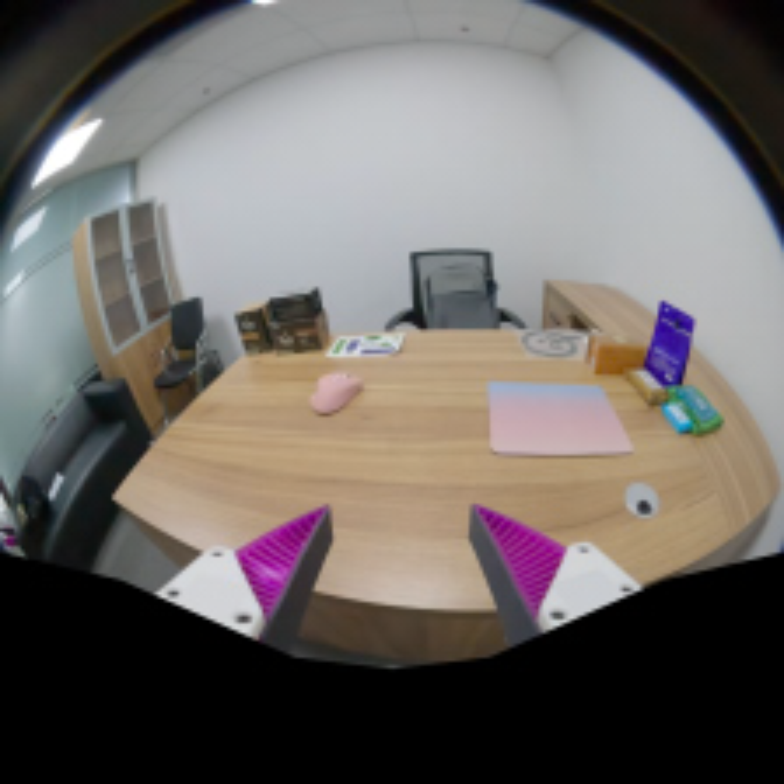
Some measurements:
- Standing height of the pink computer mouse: 0.03 m
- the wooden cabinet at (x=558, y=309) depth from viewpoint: 1.27 m
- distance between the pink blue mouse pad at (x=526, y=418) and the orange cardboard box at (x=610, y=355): 0.30 m
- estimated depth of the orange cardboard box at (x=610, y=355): 0.56 m
